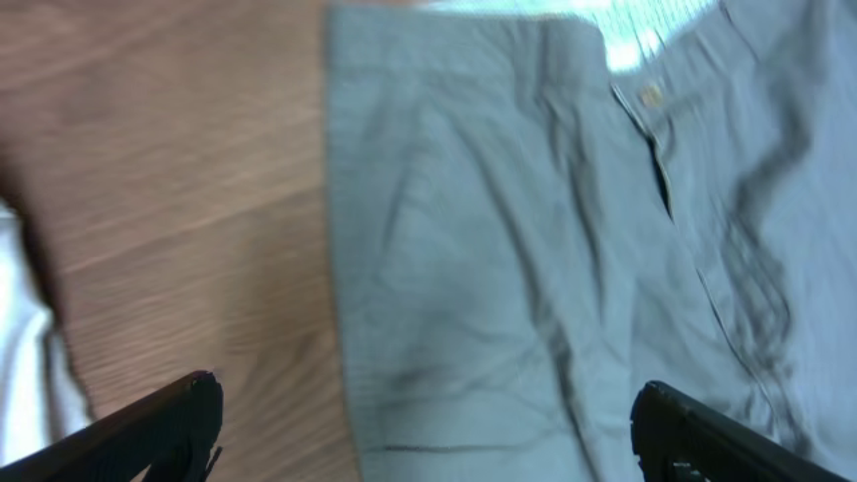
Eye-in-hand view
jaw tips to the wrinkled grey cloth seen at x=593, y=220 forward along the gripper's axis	20 cm
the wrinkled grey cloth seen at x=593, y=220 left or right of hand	Right
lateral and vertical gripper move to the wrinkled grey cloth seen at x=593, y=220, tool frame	Right 11 cm, down 4 cm
